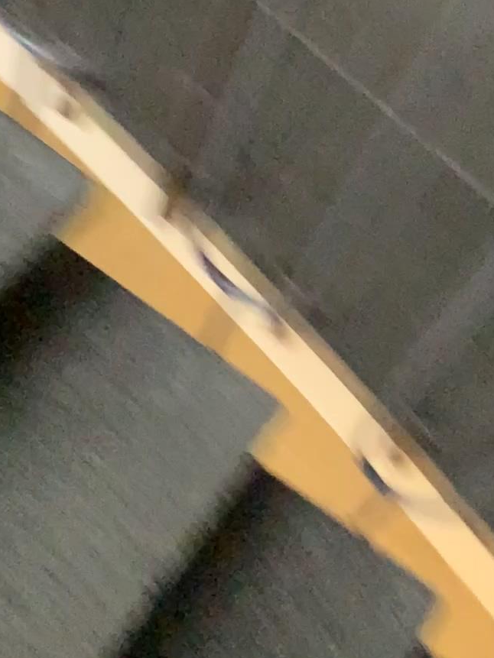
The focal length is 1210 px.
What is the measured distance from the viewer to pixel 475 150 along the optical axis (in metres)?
2.35

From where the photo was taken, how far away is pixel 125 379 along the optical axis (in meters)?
1.35

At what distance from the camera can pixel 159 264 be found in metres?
1.41

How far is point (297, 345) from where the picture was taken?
79.9 inches

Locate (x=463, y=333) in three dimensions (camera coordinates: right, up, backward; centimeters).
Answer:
(36, -1, -199)

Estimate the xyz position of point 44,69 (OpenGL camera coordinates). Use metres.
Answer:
(-0.30, 0.39, -1.81)

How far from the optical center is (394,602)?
4.84ft

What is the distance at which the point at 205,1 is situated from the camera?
233 centimetres

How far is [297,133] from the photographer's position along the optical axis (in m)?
2.22

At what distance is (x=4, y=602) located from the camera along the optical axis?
1.19 m

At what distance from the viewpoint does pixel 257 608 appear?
4.67 feet

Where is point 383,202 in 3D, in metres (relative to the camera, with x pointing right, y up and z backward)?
(0.24, 0.23, -2.15)
